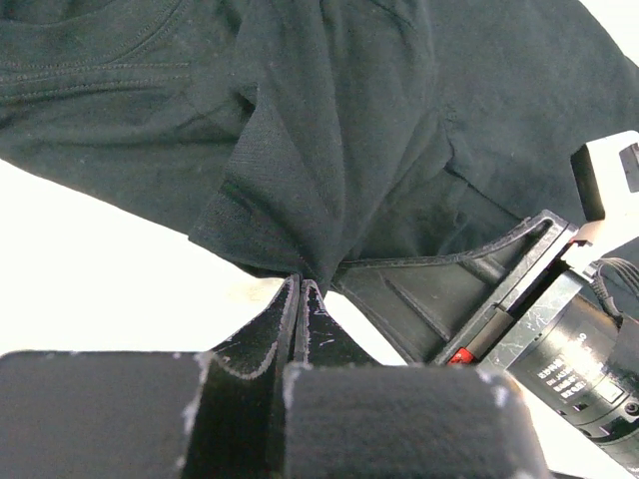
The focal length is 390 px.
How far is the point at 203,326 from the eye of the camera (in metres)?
0.256

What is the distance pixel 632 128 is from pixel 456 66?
17.9 centimetres

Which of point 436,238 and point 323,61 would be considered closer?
point 323,61

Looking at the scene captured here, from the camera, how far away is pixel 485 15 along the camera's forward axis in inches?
9.98

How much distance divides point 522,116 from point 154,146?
253 millimetres

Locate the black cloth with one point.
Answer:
(339, 130)

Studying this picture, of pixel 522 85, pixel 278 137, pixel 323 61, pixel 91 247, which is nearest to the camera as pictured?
pixel 278 137

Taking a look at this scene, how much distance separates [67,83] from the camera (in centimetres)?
19.1

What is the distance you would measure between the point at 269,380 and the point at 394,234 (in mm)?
240

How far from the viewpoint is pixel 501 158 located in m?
0.288

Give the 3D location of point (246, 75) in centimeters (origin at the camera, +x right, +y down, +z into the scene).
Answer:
(-3.3, -7.8, 18.1)

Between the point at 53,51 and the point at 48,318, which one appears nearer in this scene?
the point at 53,51

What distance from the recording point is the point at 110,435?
0.030m

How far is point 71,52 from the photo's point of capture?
0.627 feet

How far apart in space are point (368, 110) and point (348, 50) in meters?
0.036

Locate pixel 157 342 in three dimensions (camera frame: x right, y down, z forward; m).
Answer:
(-0.103, 0.065, 0.249)

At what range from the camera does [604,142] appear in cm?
19.1

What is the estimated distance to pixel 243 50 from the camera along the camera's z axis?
183mm
